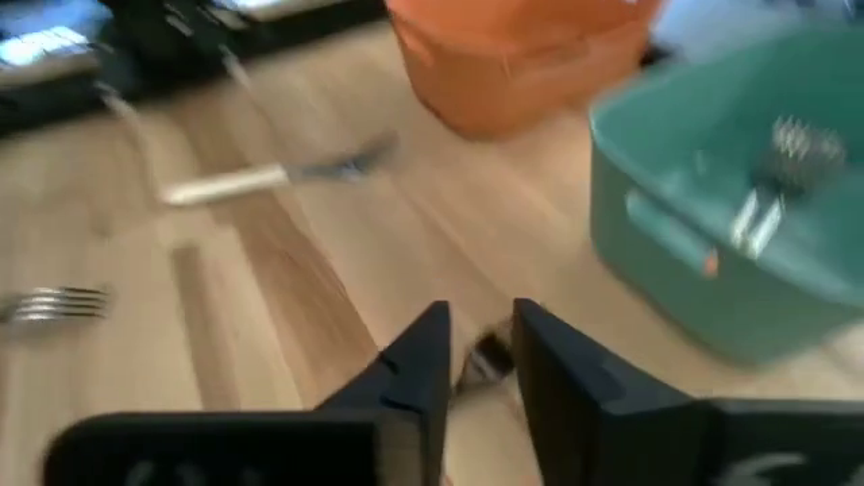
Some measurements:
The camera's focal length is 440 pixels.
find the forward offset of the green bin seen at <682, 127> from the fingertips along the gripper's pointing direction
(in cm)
18.4 cm

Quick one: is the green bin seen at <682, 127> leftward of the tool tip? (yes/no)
no

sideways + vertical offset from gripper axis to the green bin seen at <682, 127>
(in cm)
right: 14.0 cm / up: 2.8 cm

